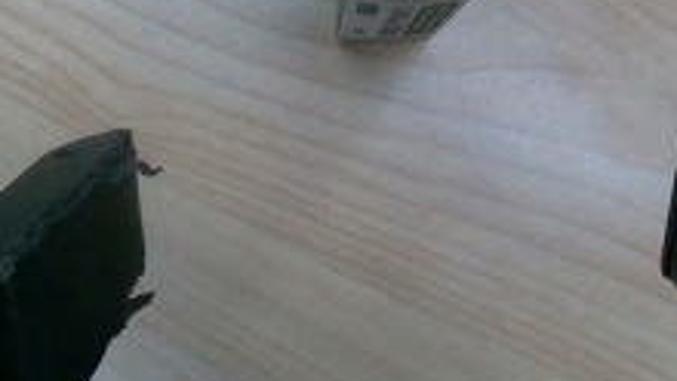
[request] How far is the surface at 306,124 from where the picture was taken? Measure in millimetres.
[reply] roughly 186mm
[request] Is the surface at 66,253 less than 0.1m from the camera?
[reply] yes
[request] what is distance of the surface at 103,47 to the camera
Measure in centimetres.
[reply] roughly 18.1cm
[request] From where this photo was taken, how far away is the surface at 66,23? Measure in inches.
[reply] roughly 7.1in
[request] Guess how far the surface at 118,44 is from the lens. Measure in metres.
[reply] roughly 0.181m
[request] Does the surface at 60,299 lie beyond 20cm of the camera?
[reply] no
